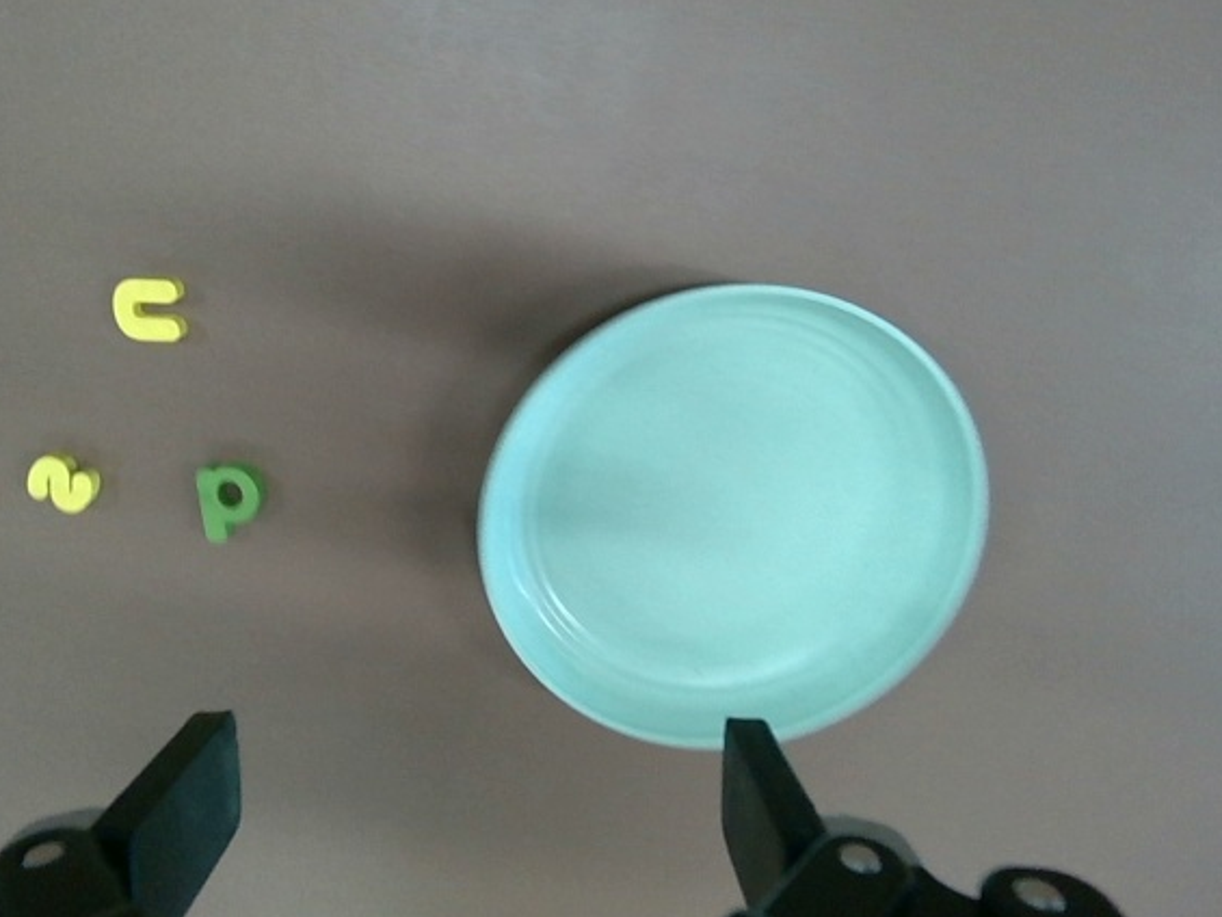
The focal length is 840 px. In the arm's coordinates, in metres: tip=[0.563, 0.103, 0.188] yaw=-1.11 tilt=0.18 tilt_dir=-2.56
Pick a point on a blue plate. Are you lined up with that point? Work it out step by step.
Blue plate: at (734, 498)
Going straight down, the gripper lands at: (501, 472)
Gap right in the image ~ 0.094 m
Gap up in the image ~ -0.021 m
Image right, in the arm's axes = (cos(yaw), sin(yaw)) = (cos(-1.11), sin(-1.11)) = (0.445, -0.896)
Image up, in the arm's axes = (-sin(yaw), cos(yaw)) = (0.896, 0.445)
Move = gap right * image right + gap up * image up = 0.094 * (0.445, -0.896) + (-0.021) * (0.896, 0.445) = (0.023, -0.094) m
New position = tip + move = (0.563, 0.103) + (0.023, -0.094) = (0.586, 0.009) m
Length of the move = sqrt(0.023**2 + (-0.094)**2) = 0.097 m
Lined up (within 0.02 m)? 0.097 >= 0.02, so no
